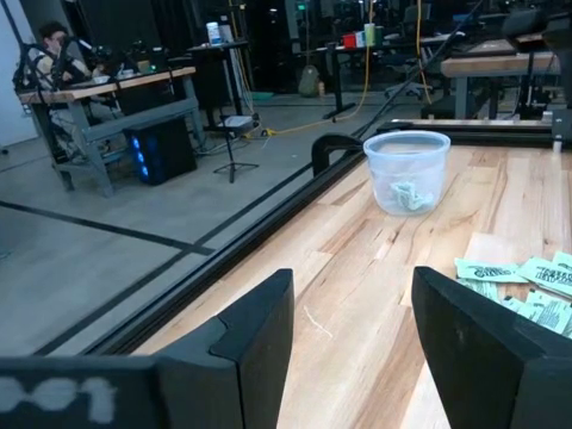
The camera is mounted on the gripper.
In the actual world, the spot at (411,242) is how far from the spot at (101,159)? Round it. 11 ft
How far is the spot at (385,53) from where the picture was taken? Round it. 12 ft
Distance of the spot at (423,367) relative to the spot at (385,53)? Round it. 12 ft
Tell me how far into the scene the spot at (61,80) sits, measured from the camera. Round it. 9 ft
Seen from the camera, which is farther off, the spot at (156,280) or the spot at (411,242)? the spot at (156,280)
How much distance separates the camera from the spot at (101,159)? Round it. 11 ft
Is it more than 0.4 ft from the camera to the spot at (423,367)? yes
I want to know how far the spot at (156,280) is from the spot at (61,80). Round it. 6 ft
